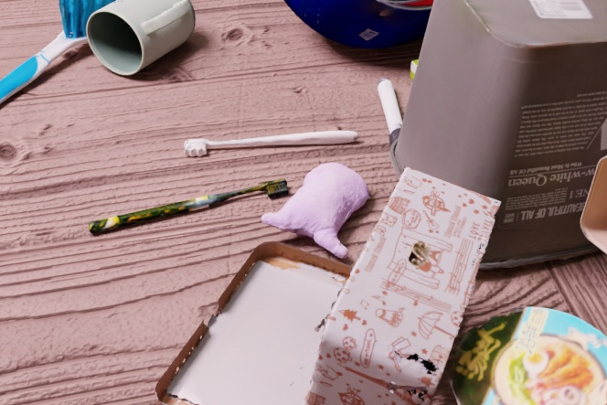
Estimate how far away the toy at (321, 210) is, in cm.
77.5
